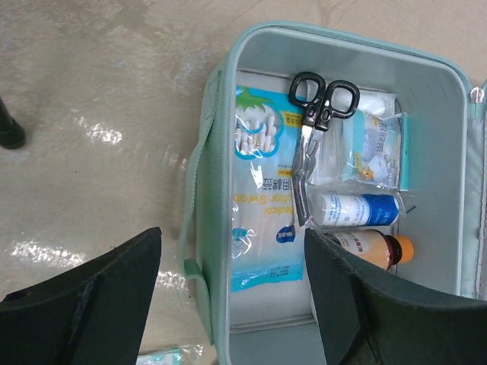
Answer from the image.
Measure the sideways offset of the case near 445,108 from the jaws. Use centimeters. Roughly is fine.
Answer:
Maybe 19 cm right.
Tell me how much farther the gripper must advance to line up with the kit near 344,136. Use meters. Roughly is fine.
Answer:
Close to 0.13 m.
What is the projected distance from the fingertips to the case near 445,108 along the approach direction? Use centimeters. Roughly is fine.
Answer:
15 cm or so.
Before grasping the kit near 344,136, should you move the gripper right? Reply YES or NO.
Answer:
YES
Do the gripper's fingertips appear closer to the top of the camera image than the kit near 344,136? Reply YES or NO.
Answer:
NO.
